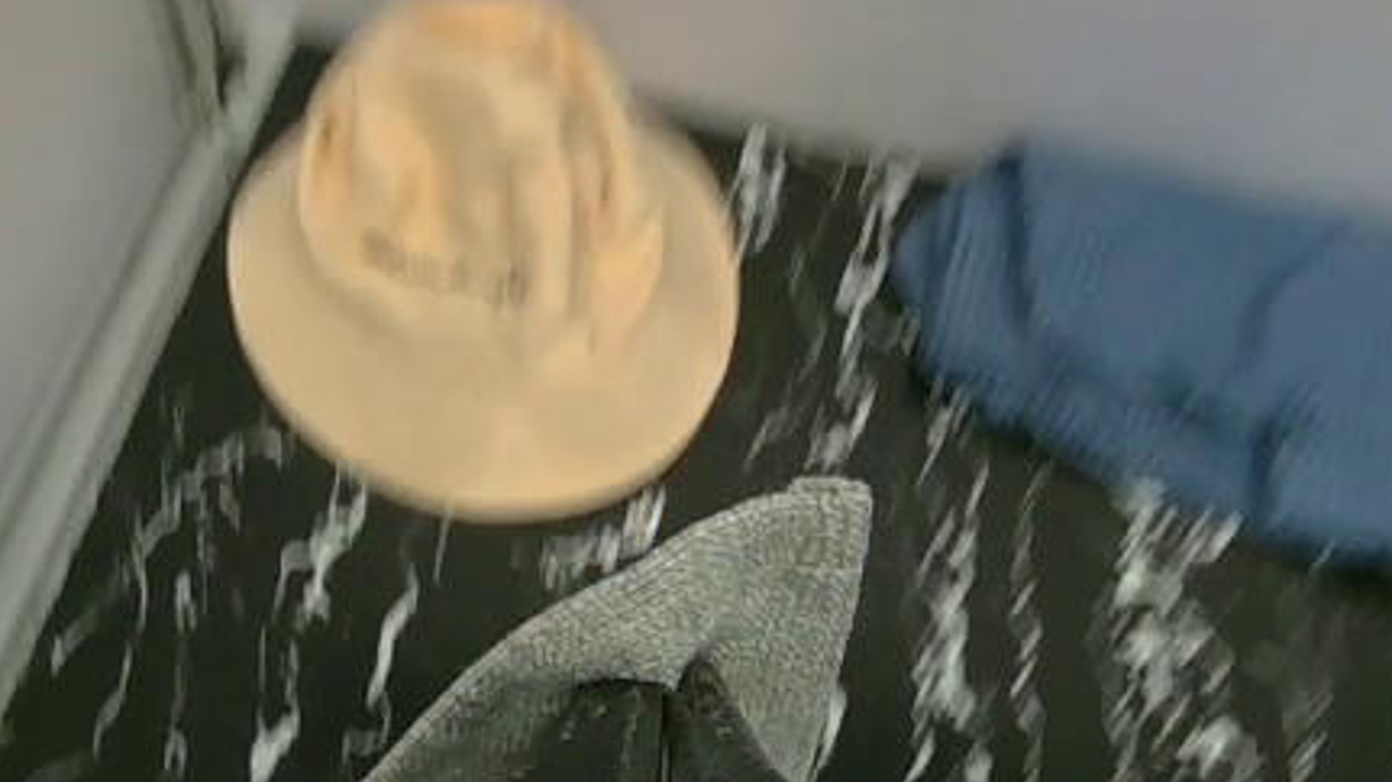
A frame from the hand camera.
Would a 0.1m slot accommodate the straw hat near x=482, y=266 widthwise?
nope
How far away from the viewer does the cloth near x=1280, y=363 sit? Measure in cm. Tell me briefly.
The distance between the lens and the cloth near x=1280, y=363 is 62.9cm.
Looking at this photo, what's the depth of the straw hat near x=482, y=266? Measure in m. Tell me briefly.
The z-distance from the camera to the straw hat near x=482, y=266 is 0.558m.
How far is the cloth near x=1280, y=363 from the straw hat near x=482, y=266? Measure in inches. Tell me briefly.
Measured point to point, the cloth near x=1280, y=363 and the straw hat near x=482, y=266 are 15.6in apart.
